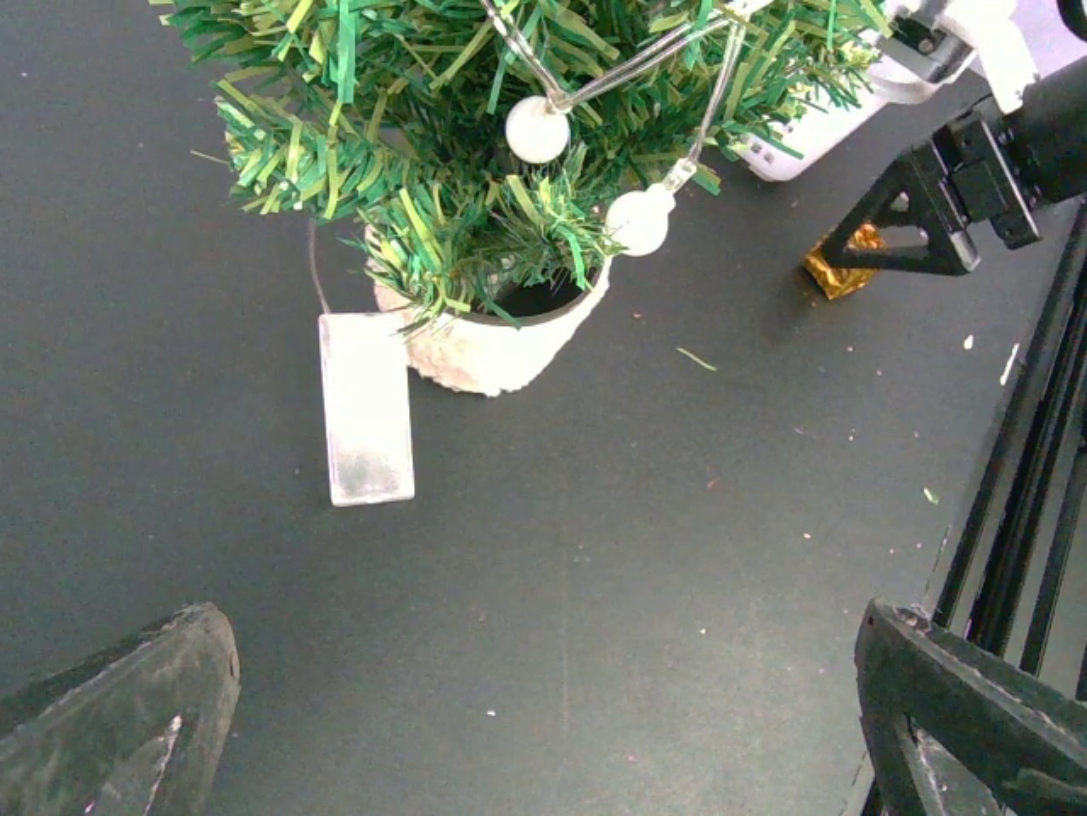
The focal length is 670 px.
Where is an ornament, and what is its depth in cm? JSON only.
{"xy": [537, 131], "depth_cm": 14.3}
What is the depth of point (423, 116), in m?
0.156
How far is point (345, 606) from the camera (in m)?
0.260
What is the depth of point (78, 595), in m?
0.239
